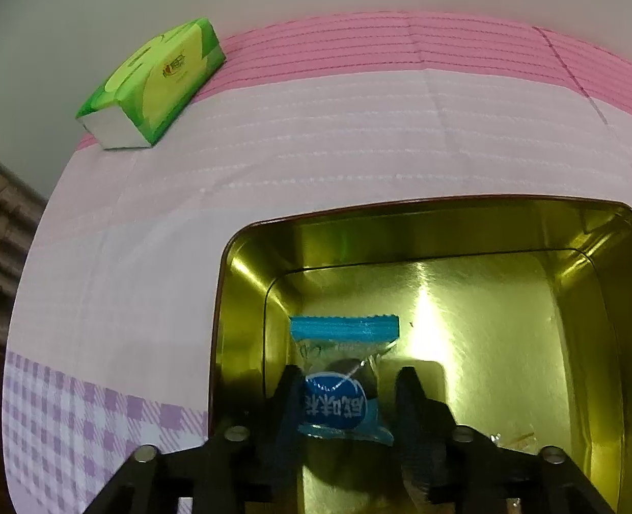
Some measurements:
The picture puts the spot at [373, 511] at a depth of 0.095 m.
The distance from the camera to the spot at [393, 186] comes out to 0.162 m.
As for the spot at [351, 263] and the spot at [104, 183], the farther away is the spot at [104, 183].
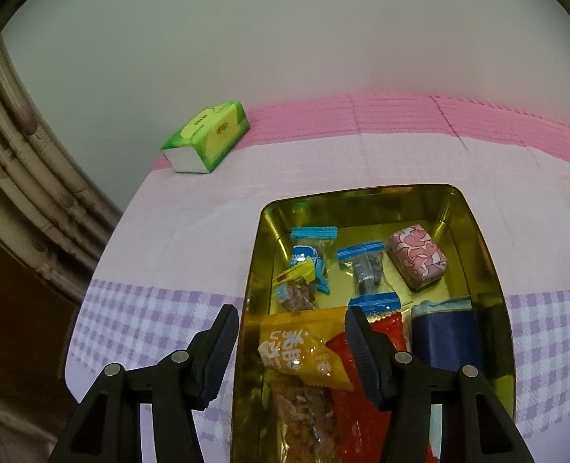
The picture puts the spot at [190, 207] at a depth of 0.316 m.
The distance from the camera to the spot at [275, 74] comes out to 0.389 m.
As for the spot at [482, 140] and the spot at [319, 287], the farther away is the spot at [482, 140].
